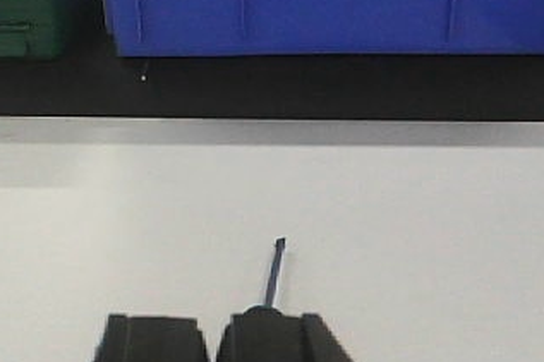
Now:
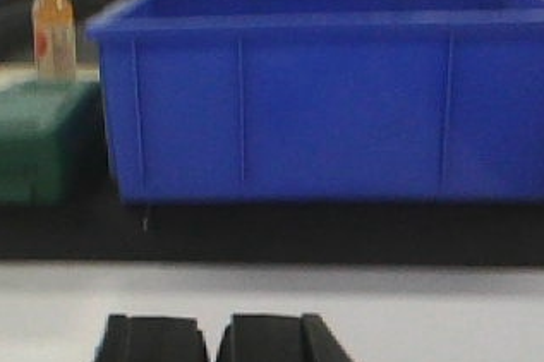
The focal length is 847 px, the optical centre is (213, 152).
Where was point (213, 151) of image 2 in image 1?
[213, 5]
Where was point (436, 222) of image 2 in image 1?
[440, 77]
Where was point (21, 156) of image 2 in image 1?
[14, 10]
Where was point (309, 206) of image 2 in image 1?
[311, 62]
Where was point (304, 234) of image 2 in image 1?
[305, 89]
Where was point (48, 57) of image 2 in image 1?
out of view
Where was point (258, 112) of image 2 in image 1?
out of view
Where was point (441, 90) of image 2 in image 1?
out of view
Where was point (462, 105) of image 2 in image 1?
out of view
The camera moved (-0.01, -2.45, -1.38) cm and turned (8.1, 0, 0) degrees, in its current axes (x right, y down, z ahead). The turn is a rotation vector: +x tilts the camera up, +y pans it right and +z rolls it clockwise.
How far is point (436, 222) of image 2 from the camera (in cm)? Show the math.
Same point in image 1: (440, 77)
Lens distortion: small
Corrected for the turn = (440, 77) rotated by (-8.1, 0, 0) degrees = (439, 197)
Parallax in y = 197 - 222 = -25 px
Pixels from centre = 197 - 152 = 45 px
Depth = (focal length × move down - pixels from centre × move ahead) / parallax = (847 × (-2.45) - 45 × (-1.38)) / (-25) = (-2075.15 - (-62.1)) / (-25) = -2013.05 / (-25) = 80.5 cm
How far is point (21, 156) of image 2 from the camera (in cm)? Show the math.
Same point in image 1: (14, 10)
Lens distortion: small
Corrected for the turn = (14, 10) rotated by (-8.1, 0, 0) degrees = (17, 131)
Parallax in y = 131 - 156 = -25 px
Pixels from centre = 131 - 152 = -21 px
Depth = (focal length × move down - pixels from centre × move ahead) / parallax = (847 × (-2.45) - (-21) × (-1.38)) / (-25) = (-2075.15 - 28.98) / (-25) = -2104.13 / (-25) = 84.2 cm
